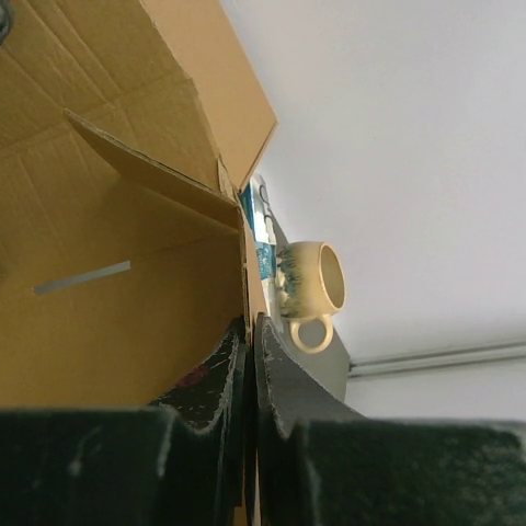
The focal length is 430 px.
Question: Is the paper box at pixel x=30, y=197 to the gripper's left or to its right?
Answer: left

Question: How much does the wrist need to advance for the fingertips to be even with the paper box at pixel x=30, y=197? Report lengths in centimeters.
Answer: 6.8 centimeters

